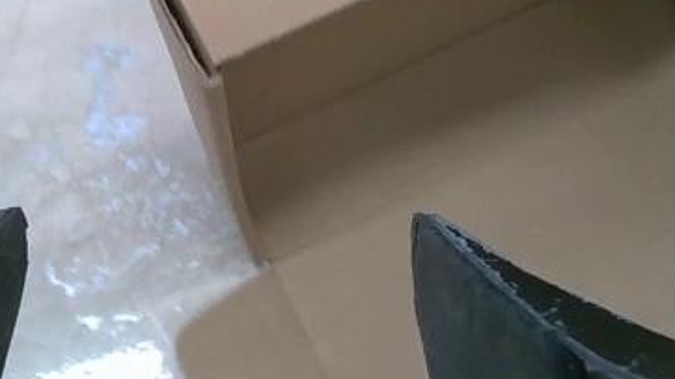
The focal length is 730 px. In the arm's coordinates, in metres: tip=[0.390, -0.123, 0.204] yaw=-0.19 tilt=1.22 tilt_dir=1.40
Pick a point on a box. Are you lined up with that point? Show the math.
Box: pixel (444, 4)
Where the gripper would land, going straight down: (259, 323)
Gap right in the picture ≈ 0.084 m
Gap up in the picture ≈ 0.127 m
Picture right, in the arm's axes = (cos(yaw), sin(yaw)) = (cos(-0.19), sin(-0.19)) = (0.982, -0.189)
Picture up, in the arm's axes = (-sin(yaw), cos(yaw)) = (0.189, 0.982)
Move = gap right · picture right + gap up · picture up = 0.084 · (0.982, -0.189) + 0.127 · (0.189, 0.982) = (0.106, 0.109) m
Goal = tip + move = (0.390, -0.123) + (0.106, 0.109) = (0.496, -0.014) m
Length of the move = √(0.106² + 0.109²) = 0.152 m
Lined up (within 0.02 m)? 0.152 ≥ 0.02, so no
